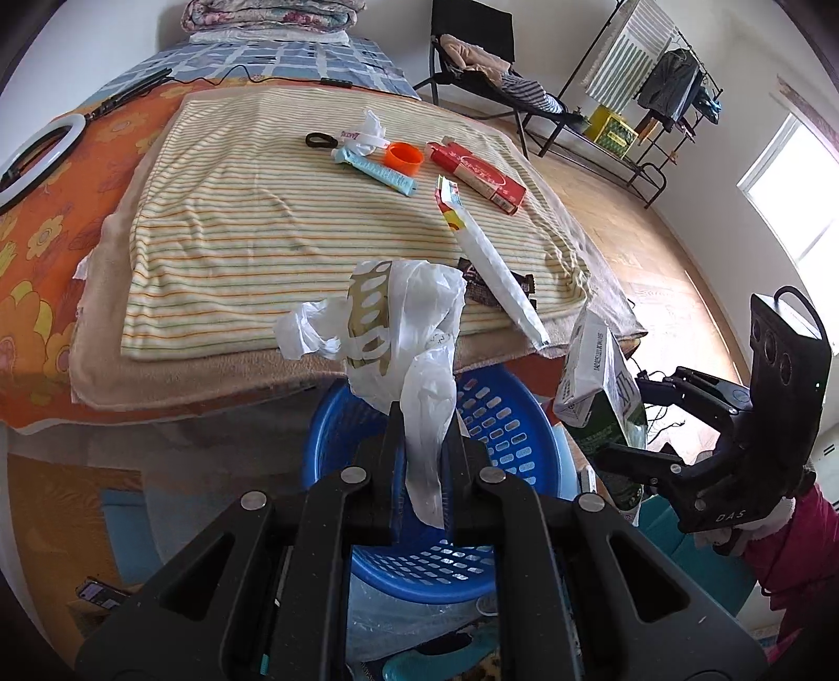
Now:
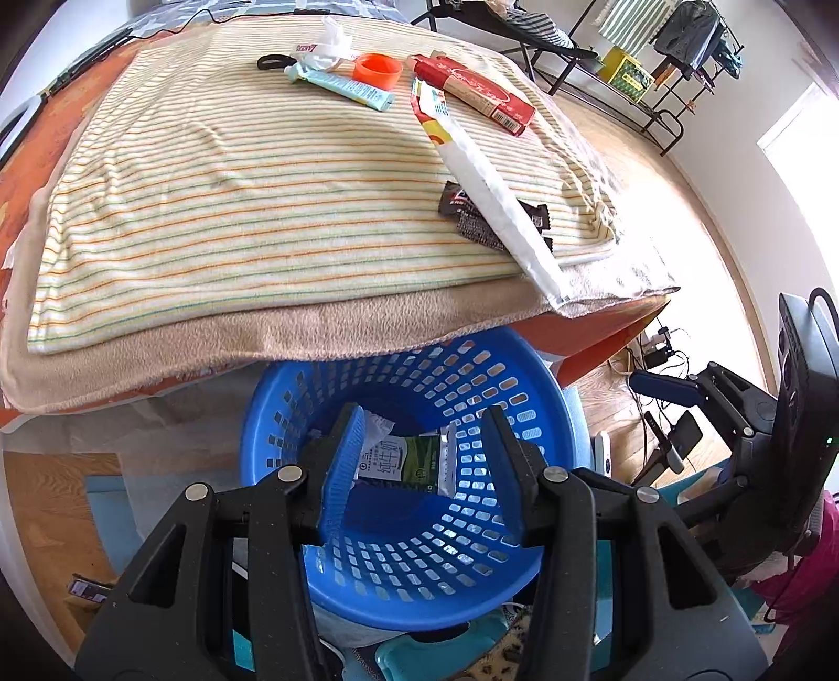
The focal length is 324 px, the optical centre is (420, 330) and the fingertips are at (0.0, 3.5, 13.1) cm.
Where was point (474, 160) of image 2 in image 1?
[480, 243]
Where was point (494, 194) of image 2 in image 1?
[495, 269]
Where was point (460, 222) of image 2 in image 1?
[471, 290]
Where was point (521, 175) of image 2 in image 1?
[514, 250]
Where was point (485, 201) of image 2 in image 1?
[488, 274]
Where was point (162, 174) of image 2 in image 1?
[245, 231]
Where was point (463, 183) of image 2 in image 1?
[472, 260]
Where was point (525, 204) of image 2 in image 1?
[516, 274]
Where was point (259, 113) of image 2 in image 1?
[317, 191]
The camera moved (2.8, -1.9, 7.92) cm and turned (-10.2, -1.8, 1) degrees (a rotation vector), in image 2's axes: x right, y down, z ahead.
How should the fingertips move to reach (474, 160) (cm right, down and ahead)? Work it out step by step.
In image 1: (480, 243)
Lens distortion: too large to triangulate
Depth ~ 19.8 cm
Right of the camera ~ 3.7 cm
Down from the camera ~ -11.7 cm
From the fingertips = (right, down, depth) - fingertips = (3.7, -11.7, 19.8) - (0.0, 3.5, 13.1) = (3.7, -15.2, 6.7) cm
Would closing now pinch that exact spot? no
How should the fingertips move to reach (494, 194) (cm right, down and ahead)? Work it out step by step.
In image 1: (495, 269)
Lens distortion: too large to triangulate
Depth ~ 19.6 cm
Right of the camera ~ 4.9 cm
Down from the camera ~ -9.0 cm
From the fingertips = (right, down, depth) - fingertips = (4.9, -9.0, 19.6) - (0.0, 3.5, 13.1) = (4.9, -12.5, 6.5) cm
Would closing now pinch that exact spot? no
